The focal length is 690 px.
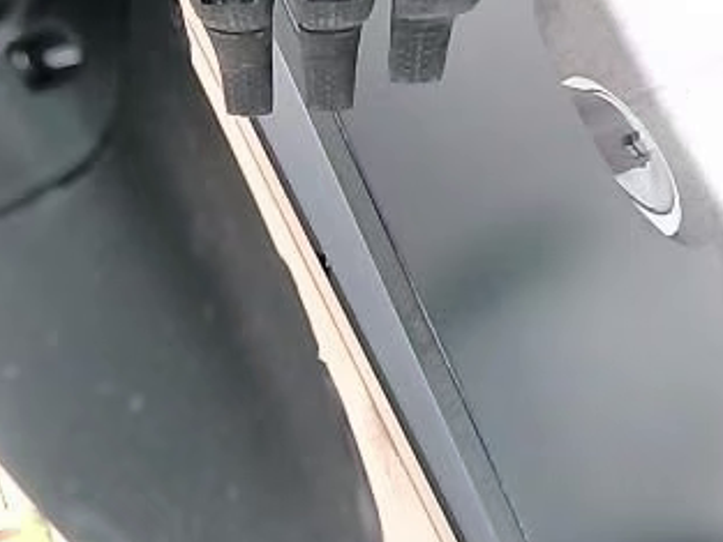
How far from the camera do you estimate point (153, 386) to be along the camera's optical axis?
6.8cm

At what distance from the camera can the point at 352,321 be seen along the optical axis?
29.8 centimetres

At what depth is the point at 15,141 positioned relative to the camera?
2.00 inches

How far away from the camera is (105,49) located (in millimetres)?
53

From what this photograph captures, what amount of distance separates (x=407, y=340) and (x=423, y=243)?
0.055 m

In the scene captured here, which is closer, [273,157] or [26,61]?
[26,61]

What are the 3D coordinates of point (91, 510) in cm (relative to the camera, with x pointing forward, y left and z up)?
(7.4, 2.9, -2.6)

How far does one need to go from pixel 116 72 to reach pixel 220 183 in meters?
0.018

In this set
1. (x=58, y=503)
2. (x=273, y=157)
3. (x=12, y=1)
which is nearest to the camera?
(x=12, y=1)

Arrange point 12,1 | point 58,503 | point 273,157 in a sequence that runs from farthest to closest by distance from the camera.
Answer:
point 273,157 > point 58,503 > point 12,1

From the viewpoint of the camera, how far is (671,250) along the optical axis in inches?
22.99

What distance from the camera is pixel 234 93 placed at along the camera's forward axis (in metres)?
0.149

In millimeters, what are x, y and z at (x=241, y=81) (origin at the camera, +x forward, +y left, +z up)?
(147, 26, 42)

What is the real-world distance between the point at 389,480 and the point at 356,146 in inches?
5.64

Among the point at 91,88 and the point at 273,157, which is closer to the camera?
the point at 91,88

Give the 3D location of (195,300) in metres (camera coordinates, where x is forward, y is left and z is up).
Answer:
(0.068, 0.017, -0.003)

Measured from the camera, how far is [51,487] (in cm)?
7.1

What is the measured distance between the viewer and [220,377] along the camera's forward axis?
73mm

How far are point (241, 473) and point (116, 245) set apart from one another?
33 mm

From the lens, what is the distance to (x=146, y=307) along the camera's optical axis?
0.064 m

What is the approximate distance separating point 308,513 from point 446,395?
227 mm

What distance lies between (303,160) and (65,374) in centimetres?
24.5
